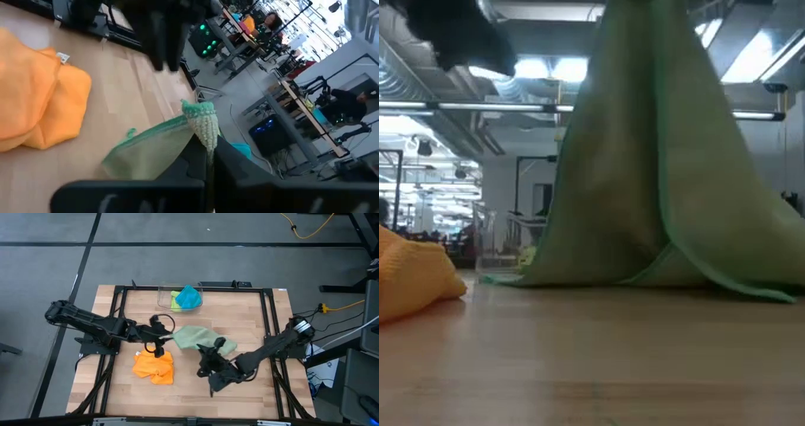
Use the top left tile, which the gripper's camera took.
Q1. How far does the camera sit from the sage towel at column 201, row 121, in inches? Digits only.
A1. 4

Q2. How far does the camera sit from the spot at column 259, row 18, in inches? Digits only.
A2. 156

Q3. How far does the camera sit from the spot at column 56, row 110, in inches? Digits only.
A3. 12

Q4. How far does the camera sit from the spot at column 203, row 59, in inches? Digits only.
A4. 143

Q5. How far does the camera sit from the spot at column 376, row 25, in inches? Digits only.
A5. 161

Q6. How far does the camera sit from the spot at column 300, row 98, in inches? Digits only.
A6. 109

